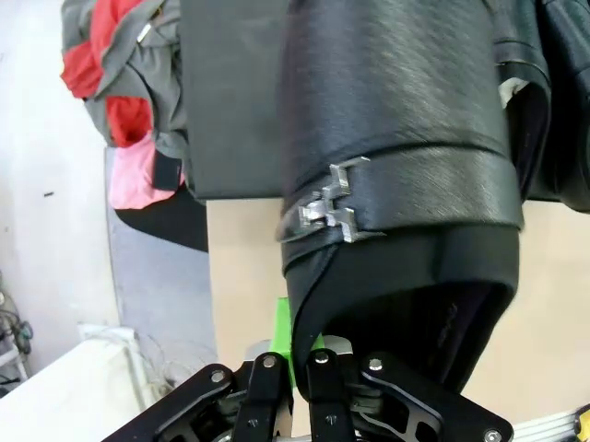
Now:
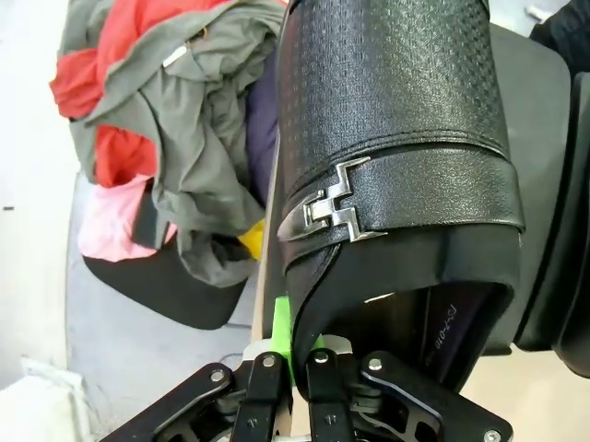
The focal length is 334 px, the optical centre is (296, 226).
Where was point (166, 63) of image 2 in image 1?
[139, 39]
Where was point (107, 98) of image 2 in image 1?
[106, 75]
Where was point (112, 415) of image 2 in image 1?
[165, 361]
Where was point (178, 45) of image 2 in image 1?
[144, 24]
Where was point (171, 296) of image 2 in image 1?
[191, 228]
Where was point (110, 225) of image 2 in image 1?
[133, 178]
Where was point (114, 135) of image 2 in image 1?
[119, 103]
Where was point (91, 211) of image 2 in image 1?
[116, 171]
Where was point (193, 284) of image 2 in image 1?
hidden
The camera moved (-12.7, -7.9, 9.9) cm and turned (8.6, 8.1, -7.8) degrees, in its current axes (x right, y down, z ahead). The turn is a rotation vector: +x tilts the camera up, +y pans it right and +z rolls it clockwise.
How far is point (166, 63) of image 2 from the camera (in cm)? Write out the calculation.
Match in image 1: (139, 39)
Lens distortion: too large to triangulate
Depth by eye ≈ 38.2 cm
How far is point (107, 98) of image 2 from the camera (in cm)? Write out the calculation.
Match in image 1: (106, 75)
Lens distortion: too large to triangulate
Depth by eye ≈ 45.6 cm
